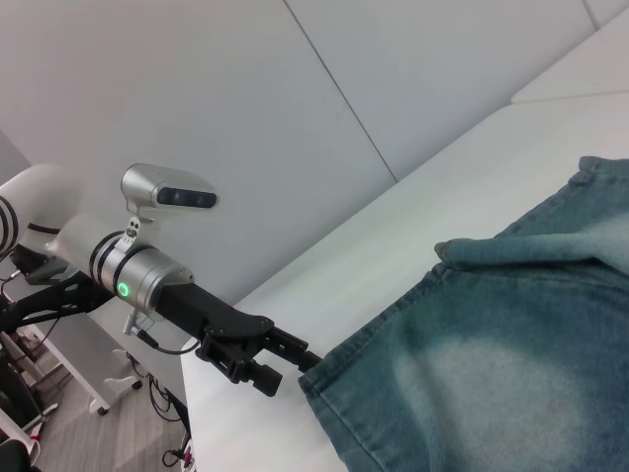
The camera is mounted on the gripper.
**Question:** Looking at this photo, is the spot at pixel (232, 447) or the spot at pixel (309, 107) farther from where the picture was taken?
**Answer:** the spot at pixel (309, 107)

**Question:** Tell me the distance from the viewpoint to the grey wall seen at (296, 117).
**Answer:** 87 centimeters

**Question:** I need to know which is nearer the camera, the spot at pixel (447, 328) or the spot at pixel (554, 150).
**Answer:** the spot at pixel (447, 328)

